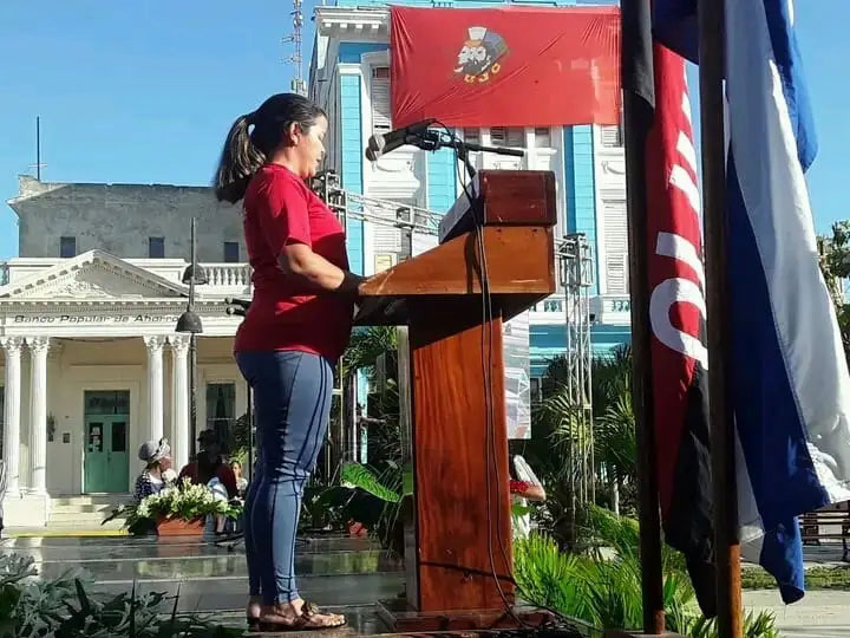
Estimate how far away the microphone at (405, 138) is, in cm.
519.9
